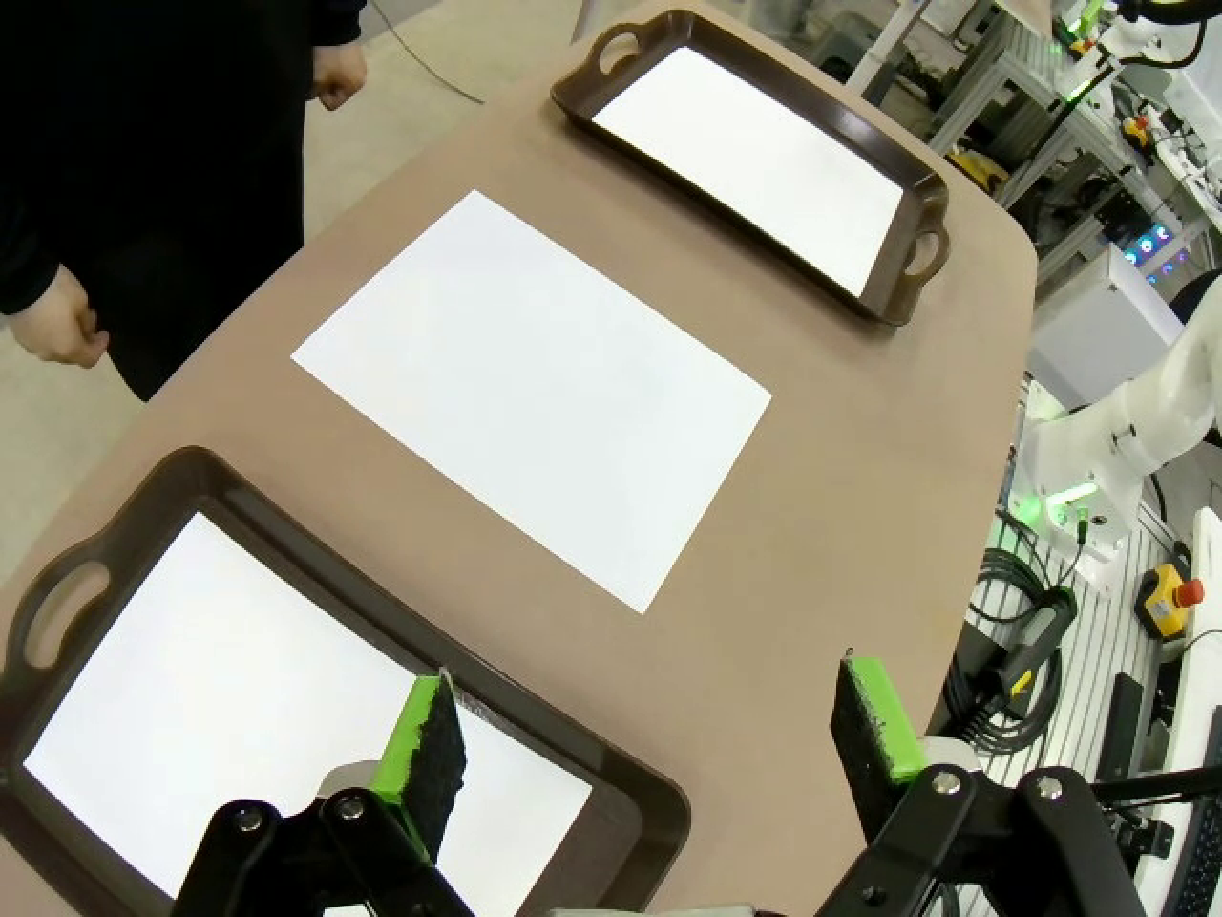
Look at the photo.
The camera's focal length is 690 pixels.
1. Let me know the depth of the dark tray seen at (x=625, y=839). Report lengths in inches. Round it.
about 15 in
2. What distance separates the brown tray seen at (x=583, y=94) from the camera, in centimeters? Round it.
about 60 cm
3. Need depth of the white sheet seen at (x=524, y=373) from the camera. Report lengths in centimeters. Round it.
about 48 cm
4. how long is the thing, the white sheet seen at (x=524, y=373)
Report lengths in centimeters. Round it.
about 30 cm
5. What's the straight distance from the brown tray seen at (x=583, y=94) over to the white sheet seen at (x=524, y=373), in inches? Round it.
about 13 in
